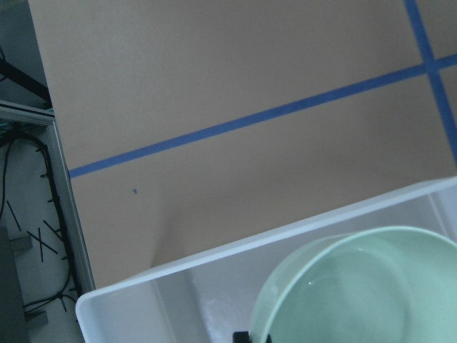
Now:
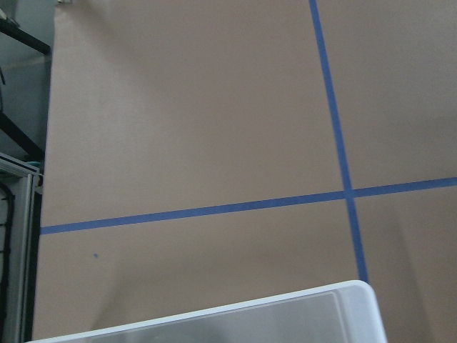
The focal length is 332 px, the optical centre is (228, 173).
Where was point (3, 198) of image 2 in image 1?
[37, 149]
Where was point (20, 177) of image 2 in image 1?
[46, 126]
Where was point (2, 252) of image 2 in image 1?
[52, 201]
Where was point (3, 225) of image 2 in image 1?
[45, 175]
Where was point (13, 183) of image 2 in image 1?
[41, 133]
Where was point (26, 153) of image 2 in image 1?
[44, 101]
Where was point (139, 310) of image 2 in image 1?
[195, 241]
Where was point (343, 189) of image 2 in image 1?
[422, 61]
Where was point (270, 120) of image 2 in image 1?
out of view
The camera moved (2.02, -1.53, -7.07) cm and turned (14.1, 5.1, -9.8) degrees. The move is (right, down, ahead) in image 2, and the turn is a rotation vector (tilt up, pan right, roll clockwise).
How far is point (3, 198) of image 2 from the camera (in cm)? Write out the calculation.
Same point in image 1: (37, 149)
Lens distortion: small
Corrected for the turn = (37, 149) rotated by (-14.1, -5.1, 9.8) degrees = (-4, 195)
Shift in x = -4 - 3 = -7 px, too small to triangulate
Depth by eye ~ 124.3 cm
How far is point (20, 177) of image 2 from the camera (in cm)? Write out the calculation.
Same point in image 1: (46, 126)
Lens distortion: small
Corrected for the turn = (46, 126) rotated by (-14.1, -5.1, 9.8) degrees = (13, 173)
Shift in x = 13 - 20 = -7 px, too small to triangulate
Depth by eye ~ 125.8 cm
